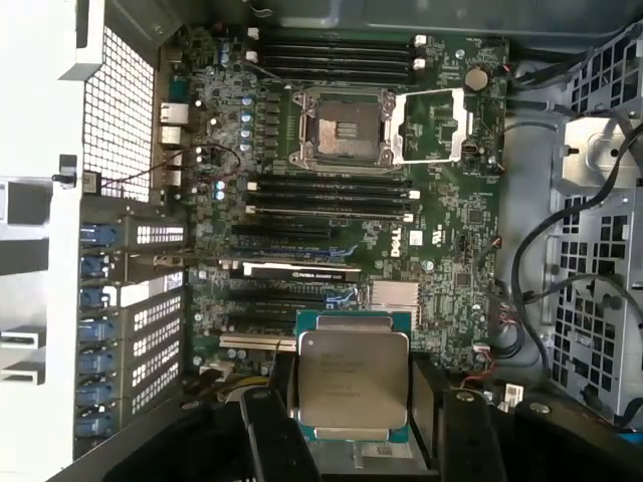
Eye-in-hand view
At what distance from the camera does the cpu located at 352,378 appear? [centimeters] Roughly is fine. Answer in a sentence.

The cpu located at 352,378 is at a depth of 16 centimeters.

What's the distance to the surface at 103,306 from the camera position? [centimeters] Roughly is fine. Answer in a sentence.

The surface at 103,306 sits 26 centimeters from the camera.

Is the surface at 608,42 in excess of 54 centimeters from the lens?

no

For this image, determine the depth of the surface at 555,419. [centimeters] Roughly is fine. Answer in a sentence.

The distance between the lens and the surface at 555,419 is 10 centimeters.

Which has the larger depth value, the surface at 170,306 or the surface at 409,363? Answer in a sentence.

Ranking the surface at 170,306 and the surface at 409,363 by depth, the farther comes out as the surface at 170,306.

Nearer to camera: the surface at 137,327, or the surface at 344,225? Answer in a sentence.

Of the surface at 137,327 and the surface at 344,225, nearest the camera position is the surface at 137,327.

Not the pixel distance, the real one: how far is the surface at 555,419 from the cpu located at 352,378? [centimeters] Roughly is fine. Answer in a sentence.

distance from the surface at 555,419 to the cpu located at 352,378 is roughly 7 centimeters

